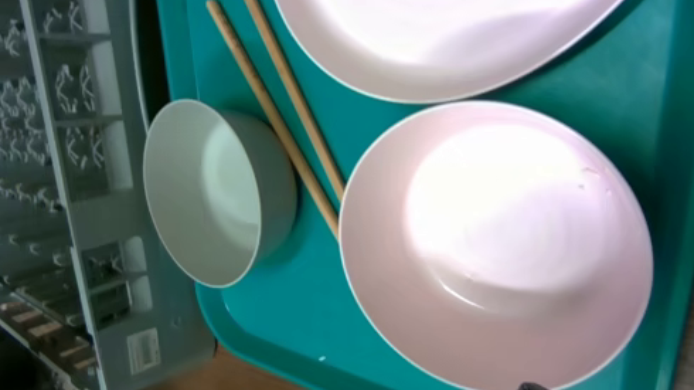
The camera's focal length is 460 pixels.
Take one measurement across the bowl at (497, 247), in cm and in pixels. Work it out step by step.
Physical size ≈ 11.8 cm
Edges: (382, 134), (608, 361)
Size in the image = √((608 − 382)² + (361 − 134)²) = 320 px
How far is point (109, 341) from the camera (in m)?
0.339
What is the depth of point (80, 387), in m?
0.382
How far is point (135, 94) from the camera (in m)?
0.323
